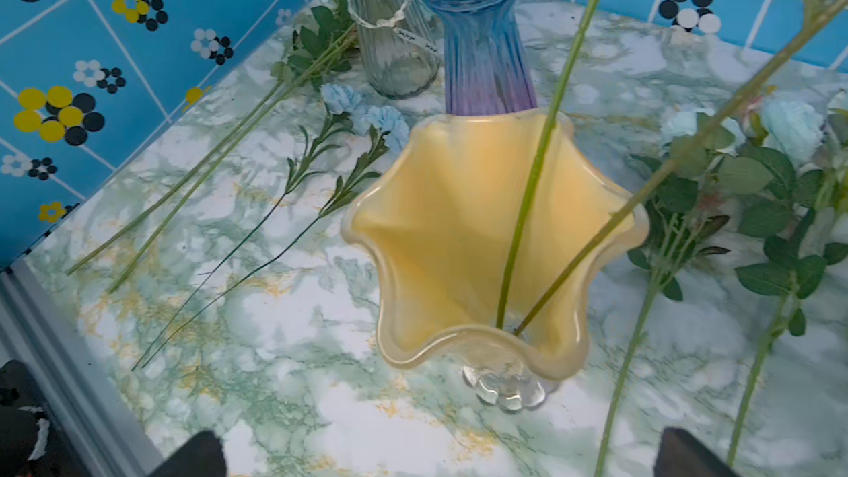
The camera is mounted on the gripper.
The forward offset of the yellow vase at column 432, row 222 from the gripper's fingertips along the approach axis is 7 inches.
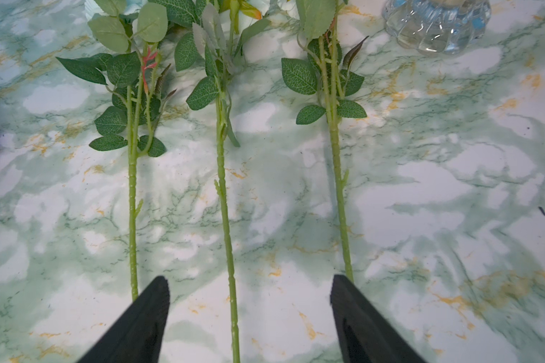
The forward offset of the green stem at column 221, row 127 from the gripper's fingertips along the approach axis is 5 inches.
